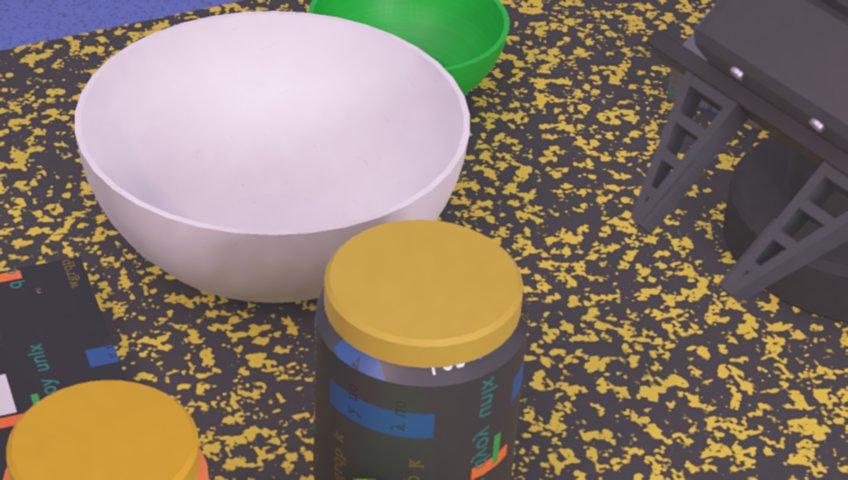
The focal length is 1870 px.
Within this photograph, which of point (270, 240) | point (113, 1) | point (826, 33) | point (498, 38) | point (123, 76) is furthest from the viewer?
point (113, 1)

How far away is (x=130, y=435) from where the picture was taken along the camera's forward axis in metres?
0.686

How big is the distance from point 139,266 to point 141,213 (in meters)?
0.096

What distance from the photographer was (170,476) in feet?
2.201

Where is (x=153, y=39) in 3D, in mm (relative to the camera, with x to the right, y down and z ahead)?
(-140, -104, 967)

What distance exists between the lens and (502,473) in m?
0.804

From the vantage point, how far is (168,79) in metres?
0.983

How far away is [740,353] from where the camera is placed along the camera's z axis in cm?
91.7

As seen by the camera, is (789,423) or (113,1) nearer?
(789,423)

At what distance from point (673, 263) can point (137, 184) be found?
280 millimetres

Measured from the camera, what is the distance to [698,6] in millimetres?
1177

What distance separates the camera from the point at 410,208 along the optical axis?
2.846ft

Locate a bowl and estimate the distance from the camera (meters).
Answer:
(267,146), 1.006 meters

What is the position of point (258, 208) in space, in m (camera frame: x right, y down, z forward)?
(-0.087, -0.017, 0.984)

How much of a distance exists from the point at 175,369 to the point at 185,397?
0.020 metres

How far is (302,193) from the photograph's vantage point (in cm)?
99.5

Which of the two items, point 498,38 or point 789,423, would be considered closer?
point 789,423

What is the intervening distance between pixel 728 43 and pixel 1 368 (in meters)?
0.421
